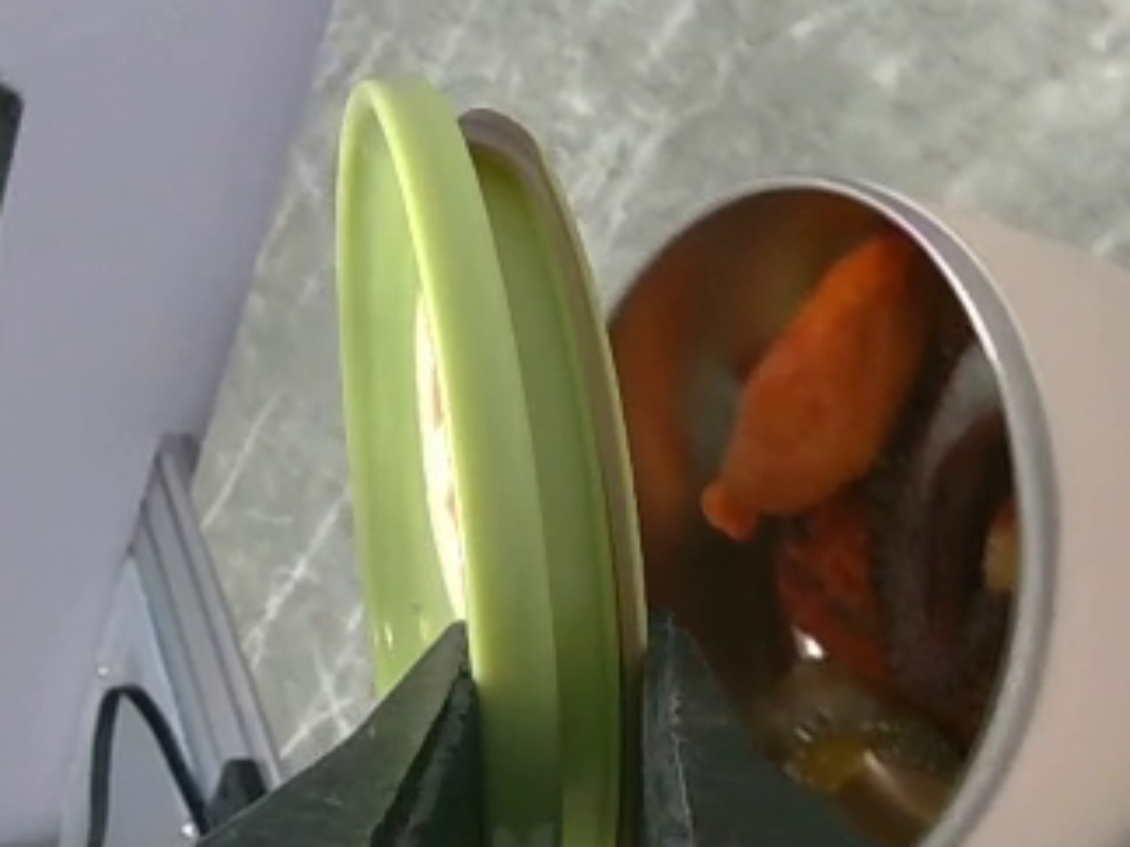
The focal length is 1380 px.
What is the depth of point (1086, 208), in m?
0.241
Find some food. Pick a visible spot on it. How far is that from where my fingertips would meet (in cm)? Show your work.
Where the fingertips would meet: at (567, 649), depth ≈ 14.9 cm
Food: at (820, 400), depth ≈ 22.6 cm
Forward = object depth − fingertip depth = 22.6 − 14.9 = 7.7 cm
Right of the fingertips ≈ 3.9 cm
Down from the fingertips ≈ -3.1 cm
Distance = √(forward² + right² + down²) = √(7.7² + 3.9² + (-3.1)²) = 9.2 cm
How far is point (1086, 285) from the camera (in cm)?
20.0
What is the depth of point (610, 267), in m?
0.366
